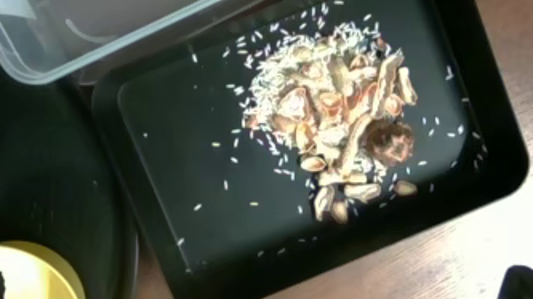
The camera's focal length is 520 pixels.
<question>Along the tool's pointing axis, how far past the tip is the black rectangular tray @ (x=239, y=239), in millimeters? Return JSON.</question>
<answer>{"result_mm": 247}</answer>
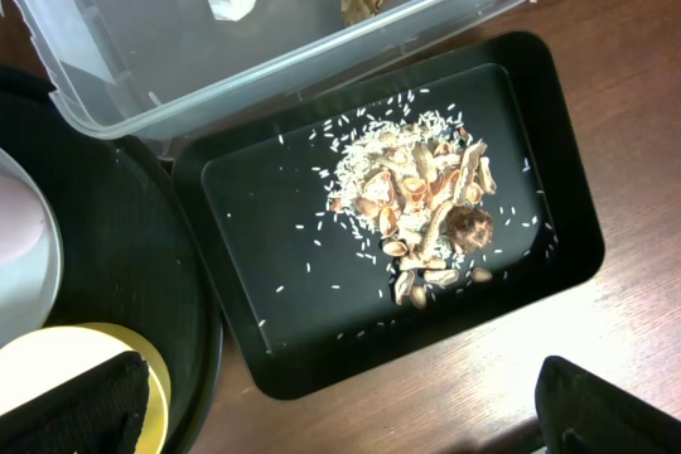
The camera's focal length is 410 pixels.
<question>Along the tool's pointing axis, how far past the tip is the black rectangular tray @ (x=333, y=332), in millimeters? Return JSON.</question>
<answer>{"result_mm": 185}</answer>
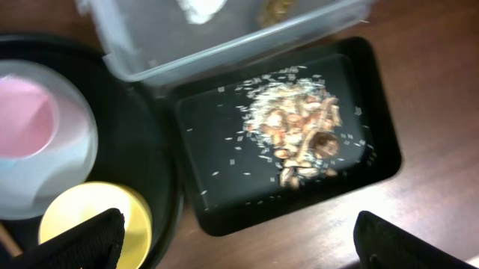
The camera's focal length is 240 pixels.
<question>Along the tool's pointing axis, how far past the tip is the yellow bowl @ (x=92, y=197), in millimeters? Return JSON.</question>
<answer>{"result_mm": 145}</answer>
